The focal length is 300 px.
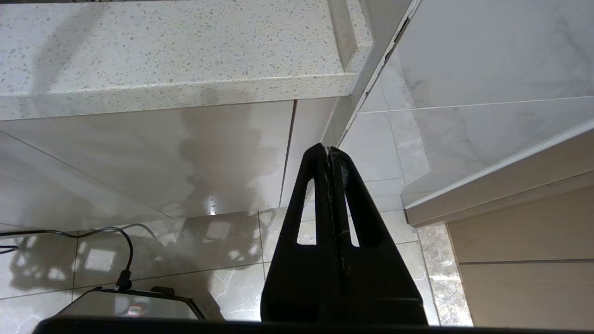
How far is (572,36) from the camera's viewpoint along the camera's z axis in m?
0.243

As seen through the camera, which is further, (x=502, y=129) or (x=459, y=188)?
(x=459, y=188)

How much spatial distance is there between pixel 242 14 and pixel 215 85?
0.263ft

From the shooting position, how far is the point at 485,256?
33.90 inches

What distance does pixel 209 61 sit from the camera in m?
0.270

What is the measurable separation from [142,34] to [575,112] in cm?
54.9

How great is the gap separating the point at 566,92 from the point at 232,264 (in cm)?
91.6

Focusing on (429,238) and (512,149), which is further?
(429,238)

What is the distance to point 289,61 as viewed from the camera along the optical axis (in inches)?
10.84

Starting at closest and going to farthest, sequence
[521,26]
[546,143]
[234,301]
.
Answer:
1. [521,26]
2. [546,143]
3. [234,301]

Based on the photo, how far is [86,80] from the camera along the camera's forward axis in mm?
255

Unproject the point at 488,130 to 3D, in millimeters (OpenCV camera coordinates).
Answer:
(279, -54, 440)

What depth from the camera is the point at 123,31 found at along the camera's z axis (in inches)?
10.77

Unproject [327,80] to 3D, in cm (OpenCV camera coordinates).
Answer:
(2.6, -8.2, 28.1)

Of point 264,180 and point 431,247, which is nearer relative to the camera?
point 264,180

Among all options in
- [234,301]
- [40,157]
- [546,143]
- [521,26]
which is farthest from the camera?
[234,301]

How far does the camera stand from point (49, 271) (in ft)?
3.099

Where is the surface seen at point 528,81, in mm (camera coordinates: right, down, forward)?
(236, -88, 306)

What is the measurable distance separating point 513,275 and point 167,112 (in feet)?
2.986

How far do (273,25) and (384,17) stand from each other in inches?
4.48

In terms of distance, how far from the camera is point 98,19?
0.905ft

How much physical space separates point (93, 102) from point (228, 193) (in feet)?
1.593

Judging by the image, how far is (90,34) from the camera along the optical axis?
0.886 ft
